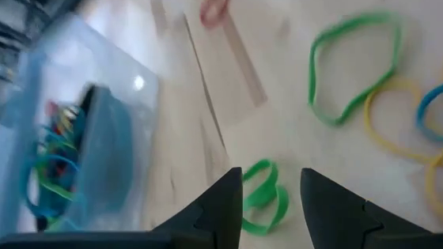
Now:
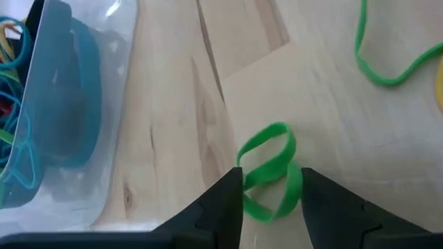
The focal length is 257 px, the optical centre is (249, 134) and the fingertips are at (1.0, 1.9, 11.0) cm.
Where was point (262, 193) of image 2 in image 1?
[257, 214]
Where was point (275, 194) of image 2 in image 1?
[268, 213]
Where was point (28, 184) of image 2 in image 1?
[78, 227]
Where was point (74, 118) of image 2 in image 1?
[114, 172]
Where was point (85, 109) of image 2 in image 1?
[121, 164]
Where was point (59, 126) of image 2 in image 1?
[103, 179]
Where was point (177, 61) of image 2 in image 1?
[189, 121]
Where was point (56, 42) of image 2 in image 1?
[100, 116]
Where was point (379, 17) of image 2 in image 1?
[324, 76]
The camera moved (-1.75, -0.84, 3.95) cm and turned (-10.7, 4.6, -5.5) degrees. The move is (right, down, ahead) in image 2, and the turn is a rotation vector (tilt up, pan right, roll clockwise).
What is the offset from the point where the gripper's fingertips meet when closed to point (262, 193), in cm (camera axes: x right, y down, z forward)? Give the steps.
Same point in image 1: (257, 214)
Lens distortion: small
With the camera's turn undone = (257, 214) rotated by (10.7, -4.6, 5.5) degrees = (231, 163)
Shift in x = 231 - 262 = -31 px
Pixels from centre = 231 - 249 = -18 px
Depth = (focal length · move right - pixels from centre · move ahead) / shift = (257 · (-1.75) - (-18) · 3.95) / (-31) = (-449.75 - (-71.1)) / (-31) = -378.65 / (-31) = 12.2 cm
Right of the camera = (x - centre x) · depth / focal length = (262 - 249) · 12.2 / 257 = 0.6 cm
Down from the camera = (y - centre y) · depth / focal length = (193 - 134) · 12.2 / 257 = 2.8 cm
Offset = (right, down, depth) - fingertips = (0.6, 2.8, 12.2) - (1.0, 1.9, 11.0) = (-0.4, 0.9, 1.2) cm
Between the fingers? maybe
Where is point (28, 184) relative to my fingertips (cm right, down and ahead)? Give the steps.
Same point in image 1: (78, 227)
Lens distortion: small
With the camera's turn undone = (78, 227) rotated by (10.7, -4.6, 5.5) degrees = (49, 162)
Shift in y = 162 - 184 = -22 px
Pixels from centre = 162 - 134 = 28 px
Depth = (focal length · move down - pixels from centre · move ahead) / shift = (257 · (-0.84) - 28 · 3.95) / (-22) = (-215.88 - 110.6) / (-22) = -326.48 / (-22) = 14.8 cm
Right of the camera ≈ -12.9 cm
Down from the camera ≈ 2.9 cm
Offset = (right, down, depth) - fingertips = (-12.9, 2.9, 14.8) - (1.0, 1.9, 11.0) = (-13.9, 1.0, 3.8) cm
Between the fingers? no
